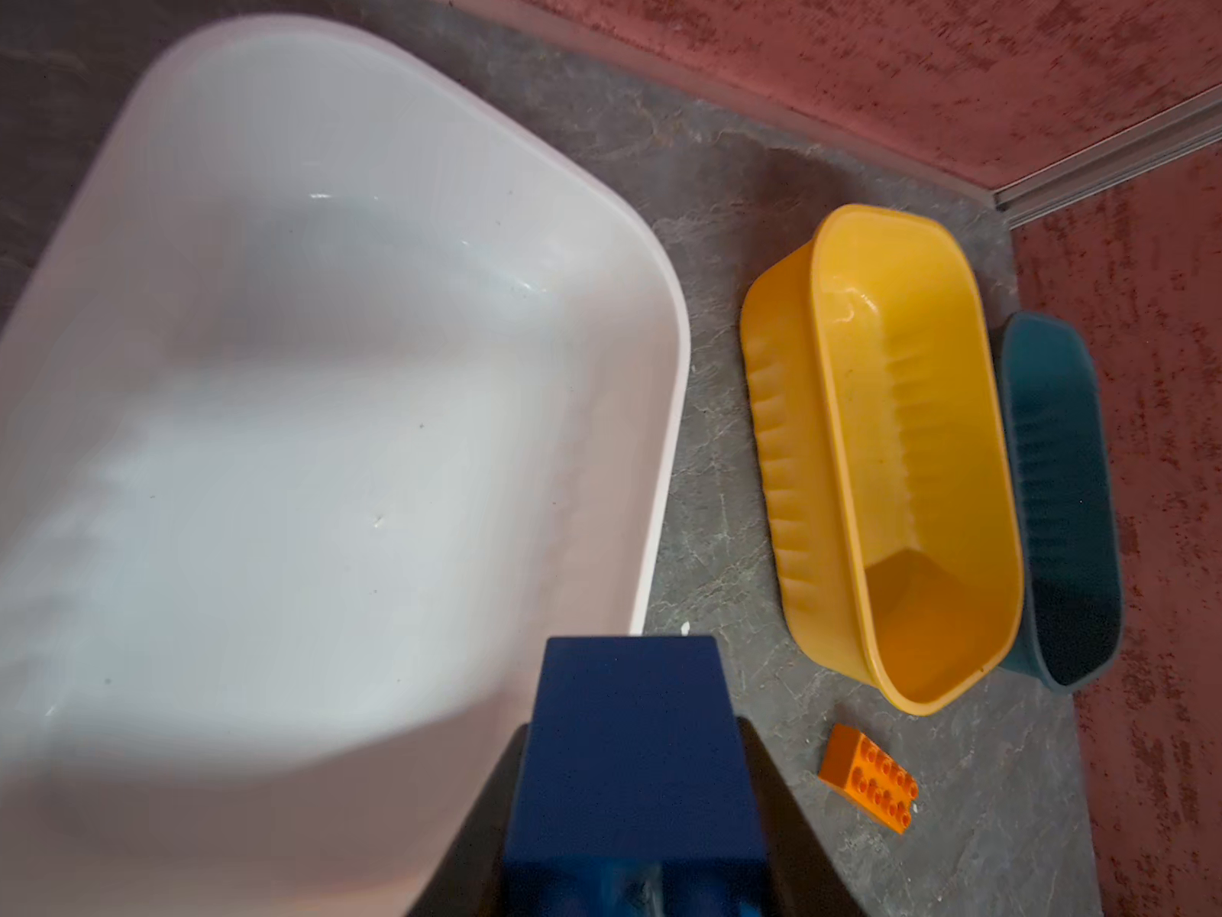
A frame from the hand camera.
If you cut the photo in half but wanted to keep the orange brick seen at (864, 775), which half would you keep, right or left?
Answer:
Right.
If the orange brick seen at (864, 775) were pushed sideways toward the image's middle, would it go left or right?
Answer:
Left.
